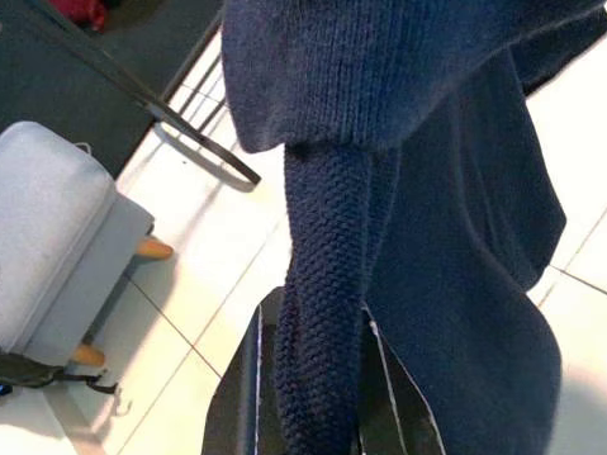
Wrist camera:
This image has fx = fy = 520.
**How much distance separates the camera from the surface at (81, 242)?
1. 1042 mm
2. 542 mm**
1.

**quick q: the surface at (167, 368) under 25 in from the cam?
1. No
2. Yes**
1.

